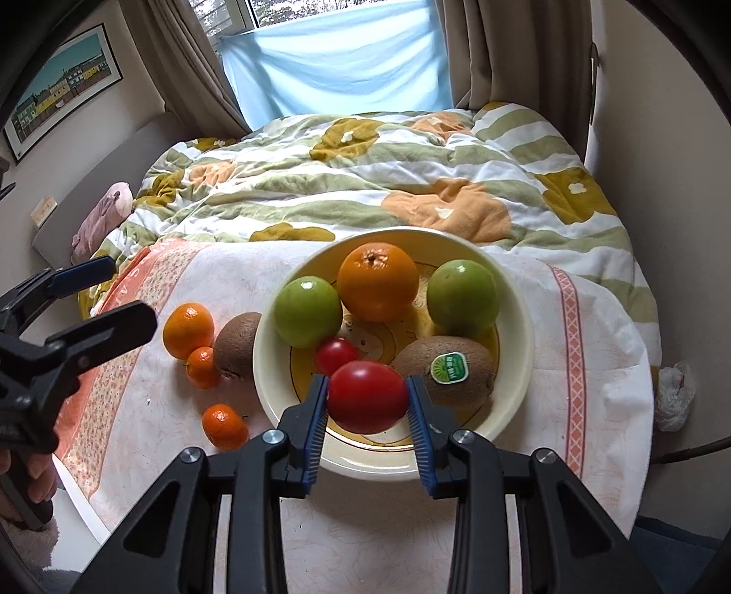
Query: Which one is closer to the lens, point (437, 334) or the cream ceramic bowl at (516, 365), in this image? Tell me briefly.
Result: The closer one is the cream ceramic bowl at (516, 365).
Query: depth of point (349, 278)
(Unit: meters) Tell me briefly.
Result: It's about 0.196 m away.
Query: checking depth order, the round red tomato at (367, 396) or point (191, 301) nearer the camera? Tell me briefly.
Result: It looks like the round red tomato at (367, 396) is nearer.
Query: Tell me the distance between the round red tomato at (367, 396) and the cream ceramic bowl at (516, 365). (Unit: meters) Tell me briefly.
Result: Around 0.111 m.
